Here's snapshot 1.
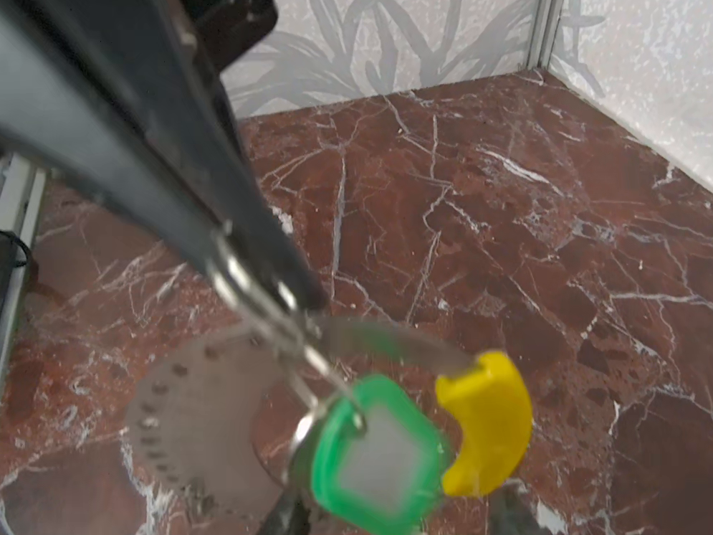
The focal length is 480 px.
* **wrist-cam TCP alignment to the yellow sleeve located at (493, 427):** right 23 mm and up 6 mm
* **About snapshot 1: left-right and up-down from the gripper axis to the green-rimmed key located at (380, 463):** left 1 mm and up 15 mm
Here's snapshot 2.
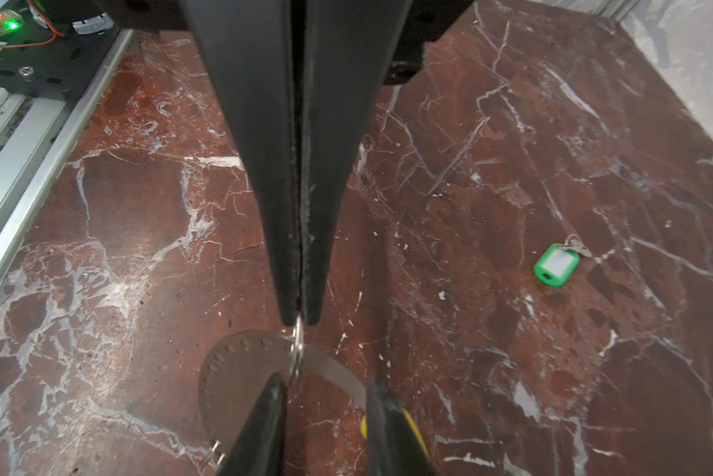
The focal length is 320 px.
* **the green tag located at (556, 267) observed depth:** 262 mm
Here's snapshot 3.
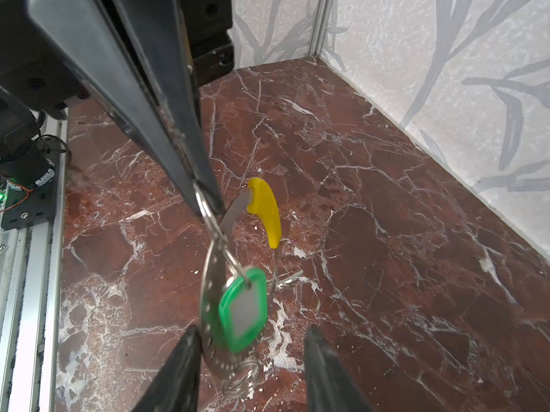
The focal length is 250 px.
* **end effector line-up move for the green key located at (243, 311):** left 1 mm and up 6 mm
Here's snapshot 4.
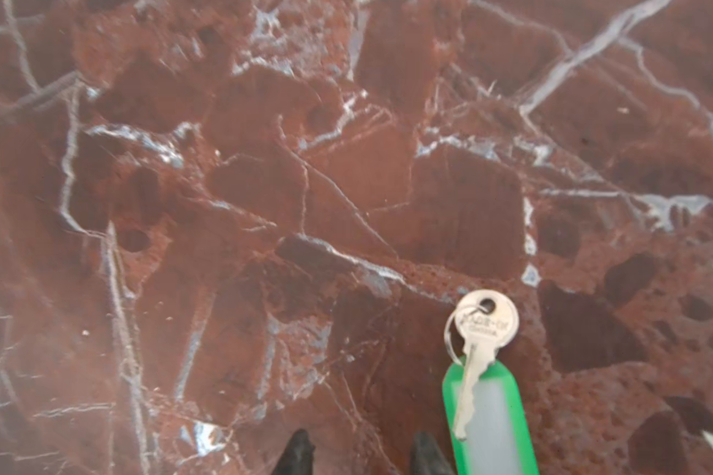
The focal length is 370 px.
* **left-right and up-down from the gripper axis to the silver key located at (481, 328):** right 40 mm and up 12 mm
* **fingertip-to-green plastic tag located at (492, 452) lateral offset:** right 40 mm
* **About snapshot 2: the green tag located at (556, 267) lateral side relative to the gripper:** right
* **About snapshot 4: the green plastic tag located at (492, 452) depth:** 105 mm
